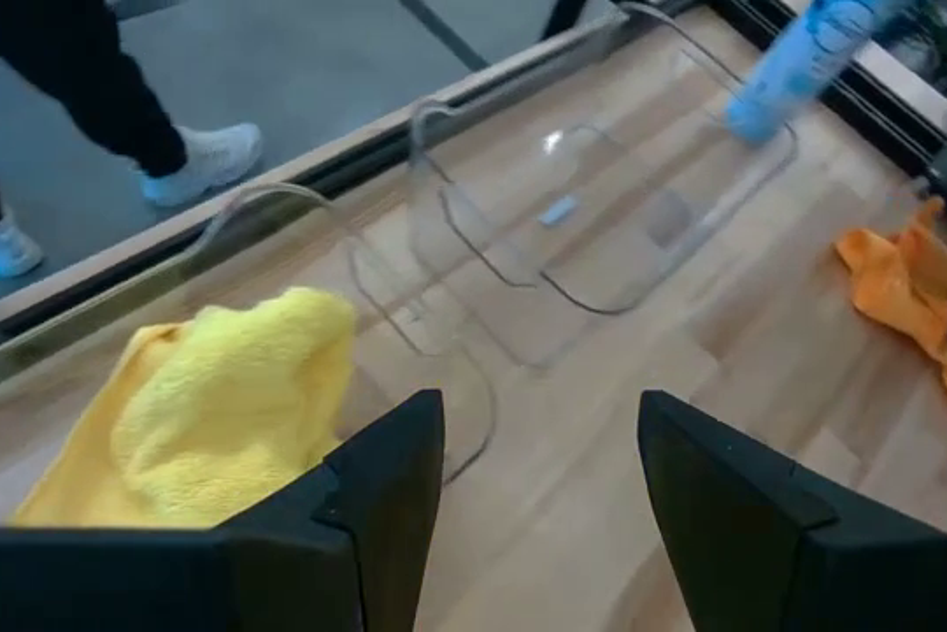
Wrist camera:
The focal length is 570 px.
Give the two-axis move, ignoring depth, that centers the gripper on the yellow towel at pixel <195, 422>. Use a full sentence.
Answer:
In its own frame, the gripper should go toward the yellow towel at pixel <195, 422> by 14.9 cm to the left and 7.6 cm down.
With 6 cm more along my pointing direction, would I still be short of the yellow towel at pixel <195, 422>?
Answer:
Yes.
